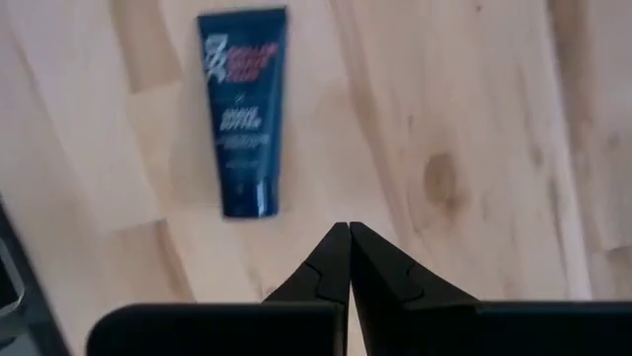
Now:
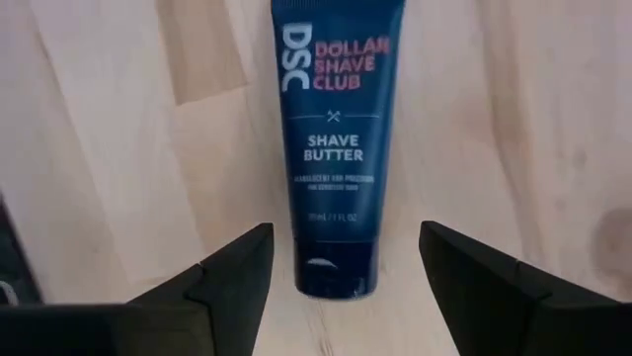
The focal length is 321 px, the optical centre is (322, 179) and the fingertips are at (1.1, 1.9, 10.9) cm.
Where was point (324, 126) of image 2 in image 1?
[234, 104]
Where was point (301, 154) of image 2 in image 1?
[220, 124]
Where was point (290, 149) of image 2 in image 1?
[213, 122]
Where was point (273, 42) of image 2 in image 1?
[199, 48]
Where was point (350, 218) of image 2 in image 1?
[253, 163]
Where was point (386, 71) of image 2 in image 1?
[276, 66]
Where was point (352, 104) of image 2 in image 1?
[253, 89]
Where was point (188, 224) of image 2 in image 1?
[144, 188]
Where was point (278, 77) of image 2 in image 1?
[203, 74]
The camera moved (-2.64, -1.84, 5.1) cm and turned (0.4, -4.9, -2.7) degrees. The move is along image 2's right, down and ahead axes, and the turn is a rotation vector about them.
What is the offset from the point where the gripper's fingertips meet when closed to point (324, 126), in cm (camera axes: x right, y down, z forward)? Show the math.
Match in image 1: (234, 104)
Lens distortion: small
With the camera's turn undone = (234, 104) rotated by (-0.4, 4.9, 2.7) degrees = (266, 104)
Shift in x = 266 - 324 = -58 px
Pixels from centre = 266 - 322 = -56 px
Depth = (focal length * move right - pixels from centre * move ahead) / shift = (321 * (-2.64) - (-56) * 5.1) / (-58) = (-847.44 - (-285.6)) / (-58) = -561.84 / (-58) = 9.7 cm
Right of the camera = (x - centre x) * depth / focal length = (324 - 322) * 9.7 / 321 = 0.1 cm
Down from the camera = (y - centre y) * depth / focal length = (126 - 179) * 9.7 / 321 = -1.6 cm
Offset = (right, down, depth) - fingertips = (0.1, -1.6, 9.7) - (1.1, 1.9, 10.9) = (-1.0, -3.5, -1.2) cm
Would the fingertips close on that exact spot? no
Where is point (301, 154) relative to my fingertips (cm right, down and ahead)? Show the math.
Match in image 1: (220, 124)
Lens distortion: small
With the camera's turn undone = (220, 124) rotated by (-0.4, 4.9, 2.7) degrees = (252, 124)
Shift in x = 252 - 301 = -49 px
Pixels from centre = 252 - 322 = -70 px
Depth = (focal length * move right - pixels from centre * move ahead) / shift = (321 * (-2.64) - (-70) * 5.1) / (-49) = (-847.44 - (-357)) / (-49) = -490.44 / (-49) = 10.0 cm
Right of the camera = (x - centre x) * depth / focal length = (301 - 322) * 10.0 / 321 = -0.7 cm
Down from the camera = (y - centre y) * depth / focal length = (154 - 179) * 10.0 / 321 = -0.8 cm
Offset = (right, down, depth) - fingertips = (-0.7, -0.8, 10.0) - (1.1, 1.9, 10.9) = (-1.8, -2.7, -0.9) cm
Would the fingertips close on that exact spot? no
